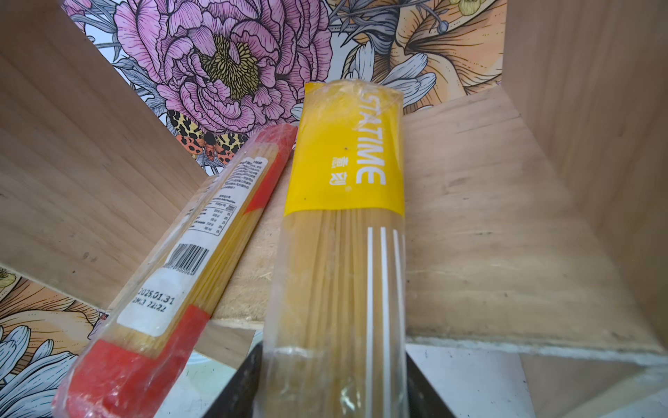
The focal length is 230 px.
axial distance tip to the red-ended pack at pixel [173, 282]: 6 centimeters
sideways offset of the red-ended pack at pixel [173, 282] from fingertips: Left: 10 centimeters
